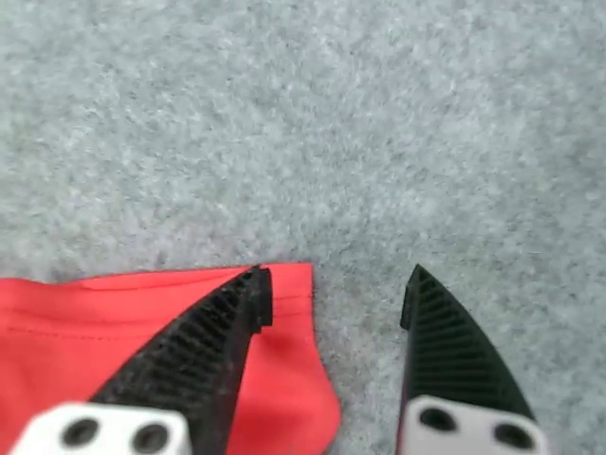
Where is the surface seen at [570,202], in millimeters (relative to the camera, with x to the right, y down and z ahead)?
(100, -7, 158)

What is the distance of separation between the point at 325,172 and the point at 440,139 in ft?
0.14

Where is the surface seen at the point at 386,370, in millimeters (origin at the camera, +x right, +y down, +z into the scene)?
(33, 55, 159)

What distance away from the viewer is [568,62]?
15.4 cm

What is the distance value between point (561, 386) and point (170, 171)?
6.52 inches

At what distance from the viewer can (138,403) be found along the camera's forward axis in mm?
80

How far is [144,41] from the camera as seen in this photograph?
0.15m

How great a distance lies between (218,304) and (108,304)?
0.193 ft

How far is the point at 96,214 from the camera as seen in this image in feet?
0.50

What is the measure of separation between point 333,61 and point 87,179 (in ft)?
0.32

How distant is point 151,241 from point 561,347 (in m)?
0.16

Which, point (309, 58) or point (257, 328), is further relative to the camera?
point (309, 58)

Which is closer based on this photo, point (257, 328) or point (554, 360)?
point (257, 328)

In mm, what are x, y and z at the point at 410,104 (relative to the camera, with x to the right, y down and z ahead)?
(40, -42, 153)

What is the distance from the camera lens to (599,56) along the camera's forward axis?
15.5cm

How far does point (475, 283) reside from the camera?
158 millimetres

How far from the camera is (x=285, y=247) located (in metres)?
0.15

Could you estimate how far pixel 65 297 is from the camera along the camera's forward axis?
0.15m

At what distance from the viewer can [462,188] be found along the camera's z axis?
156 millimetres

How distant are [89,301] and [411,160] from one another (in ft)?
0.41
